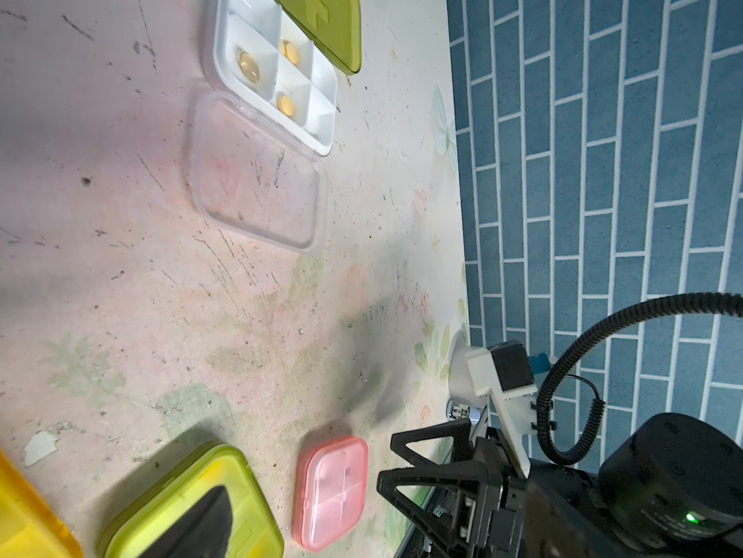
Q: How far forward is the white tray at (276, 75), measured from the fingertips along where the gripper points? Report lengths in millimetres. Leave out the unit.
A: 177
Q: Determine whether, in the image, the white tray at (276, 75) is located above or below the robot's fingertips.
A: above
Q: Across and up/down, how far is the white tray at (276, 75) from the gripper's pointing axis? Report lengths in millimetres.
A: 63 to the left / 119 up
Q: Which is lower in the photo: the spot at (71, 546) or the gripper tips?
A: the spot at (71, 546)
